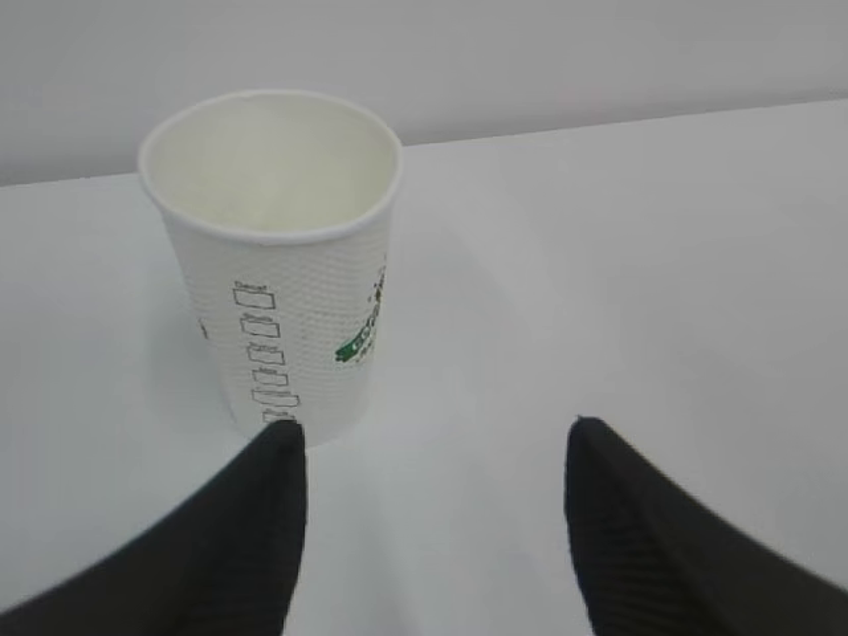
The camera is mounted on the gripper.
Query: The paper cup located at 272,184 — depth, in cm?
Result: 26 centimetres
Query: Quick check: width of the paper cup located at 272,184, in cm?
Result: 7 centimetres
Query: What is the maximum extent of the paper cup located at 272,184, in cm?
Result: 12 centimetres
